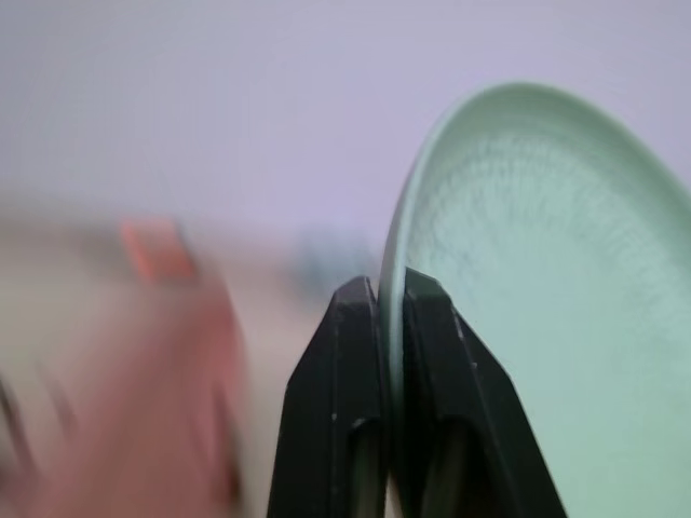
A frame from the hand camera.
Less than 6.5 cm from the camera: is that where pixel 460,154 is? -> nope
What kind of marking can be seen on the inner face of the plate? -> Faint mottled streaks
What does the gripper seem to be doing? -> Holding a dish by its rim
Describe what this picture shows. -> A black gripper pinches the rim of a pale green plate in front of a blurry background with a pinkish-red shape and a pale wall.
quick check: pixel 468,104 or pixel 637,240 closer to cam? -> pixel 468,104
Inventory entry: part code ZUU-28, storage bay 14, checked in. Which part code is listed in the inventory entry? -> ZUU-28
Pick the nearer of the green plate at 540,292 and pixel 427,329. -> pixel 427,329
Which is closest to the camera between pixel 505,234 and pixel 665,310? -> pixel 505,234
